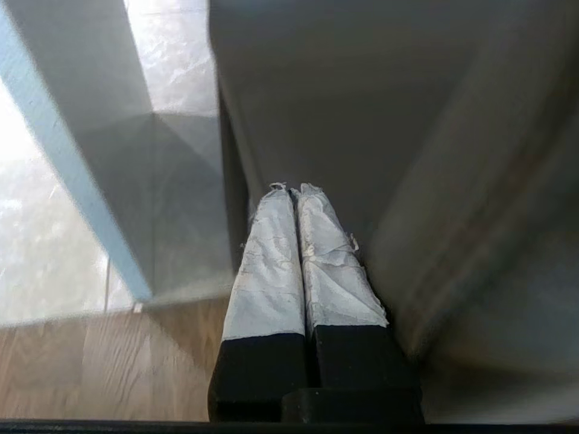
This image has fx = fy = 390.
- Now determine: pixel (172, 345) or pixel (295, 361), which is farther from the camera?
= pixel (172, 345)
- In the actual world, pixel (37, 273) is how far from pixel (178, 100)? Report lengths in inches.
= 25.8
- How much distance lies between pixel (204, 226) and pixel (116, 72), point to point? Report lengths in inches.
= 15.5
